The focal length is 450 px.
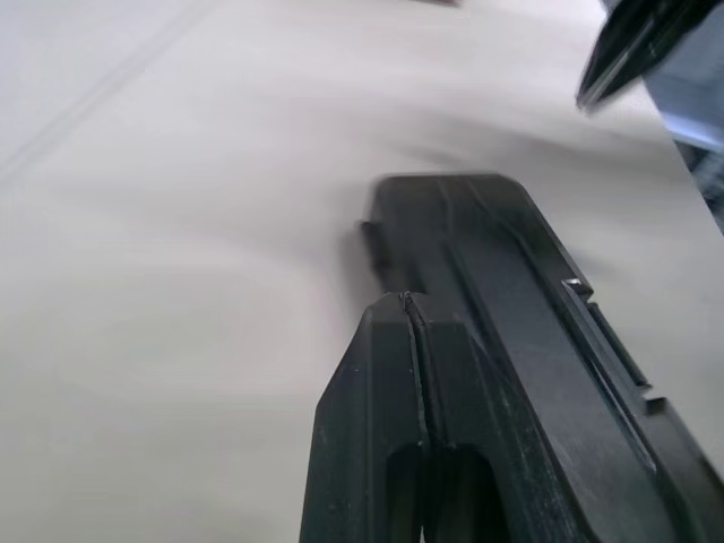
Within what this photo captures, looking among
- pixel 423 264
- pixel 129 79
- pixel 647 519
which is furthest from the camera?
pixel 129 79

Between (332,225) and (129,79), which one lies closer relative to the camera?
(332,225)

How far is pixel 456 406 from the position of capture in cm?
6.0

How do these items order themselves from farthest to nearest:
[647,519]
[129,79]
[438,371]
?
[129,79] > [647,519] > [438,371]

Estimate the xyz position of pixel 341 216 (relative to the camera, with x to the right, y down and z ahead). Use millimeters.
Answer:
(-10, -28, 218)

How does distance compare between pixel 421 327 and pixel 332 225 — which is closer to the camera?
pixel 421 327

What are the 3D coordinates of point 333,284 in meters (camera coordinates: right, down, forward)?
(-0.012, 0.004, 0.191)

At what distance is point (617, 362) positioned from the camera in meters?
0.152

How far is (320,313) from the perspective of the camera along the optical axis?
18.0cm

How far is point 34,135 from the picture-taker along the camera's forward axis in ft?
0.743

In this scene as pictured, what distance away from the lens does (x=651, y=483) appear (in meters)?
0.123

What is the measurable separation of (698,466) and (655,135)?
29.3 cm

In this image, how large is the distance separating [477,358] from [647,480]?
0.314 ft

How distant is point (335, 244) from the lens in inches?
8.08

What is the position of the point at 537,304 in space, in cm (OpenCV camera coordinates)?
(6.5, 1.1, 16.3)

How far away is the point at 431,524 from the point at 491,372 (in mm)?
22

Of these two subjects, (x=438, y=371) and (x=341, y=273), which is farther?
(x=341, y=273)

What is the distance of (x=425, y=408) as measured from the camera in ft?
0.194

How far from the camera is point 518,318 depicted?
15.8 centimetres

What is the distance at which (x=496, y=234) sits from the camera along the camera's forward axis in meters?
0.188

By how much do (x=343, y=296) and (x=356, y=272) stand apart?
0.016 m

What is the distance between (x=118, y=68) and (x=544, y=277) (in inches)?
11.11

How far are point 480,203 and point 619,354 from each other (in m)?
0.084
